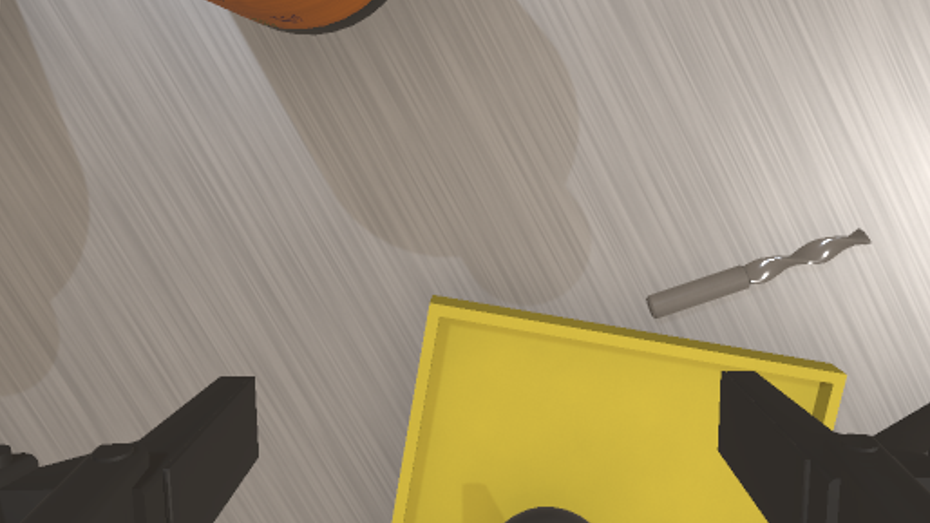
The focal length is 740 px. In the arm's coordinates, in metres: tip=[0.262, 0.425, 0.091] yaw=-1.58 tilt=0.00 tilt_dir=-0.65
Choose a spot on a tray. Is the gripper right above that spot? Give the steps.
Tray: at (599, 460)
Going straight down, the gripper lands at: (488, 282)
Offset right in the picture ~ 0.037 m
Offset up in the picture ~ -0.060 m
Picture right, in the arm's axes = (cos(yaw), sin(yaw)) = (cos(-1.58), sin(-1.58)) = (-0.009, -1.000)
Picture up, in the arm's axes = (-sin(yaw), cos(yaw)) = (1.000, -0.009)
Move = offset right * picture right + offset up * picture up = 0.037 * (-0.009, -1.000) + (-0.060) * (1.000, -0.009) = (-0.060, -0.036) m
Target = tip + move = (0.262, 0.425) + (-0.060, -0.036) = (0.202, 0.389) m
Distance to move = sqrt((-0.060)**2 + (-0.036)**2) = 0.070 m
Lined up (within 0.02 m)? 0.070 >= 0.02, so no
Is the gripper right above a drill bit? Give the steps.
Drill bit: at (748, 274)
Going straight down, the gripper lands at: (488, 282)
Offset right in the picture ~ 0.083 m
Offset up in the picture ~ 0.004 m
Picture right, in the arm's axes = (cos(yaw), sin(yaw)) = (cos(-1.58), sin(-1.58)) = (-0.009, -1.000)
Picture up, in the arm's axes = (-sin(yaw), cos(yaw)) = (1.000, -0.009)
Move = offset right * picture right + offset up * picture up = 0.083 * (-0.009, -1.000) + 0.004 * (1.000, -0.009) = (0.003, -0.083) m
Target = tip + move = (0.262, 0.425) + (0.003, -0.083) = (0.265, 0.342) m
Distance to move = sqrt(0.003**2 + (-0.083)**2) = 0.083 m
Lined up (within 0.02 m)? 0.083 >= 0.02, so no
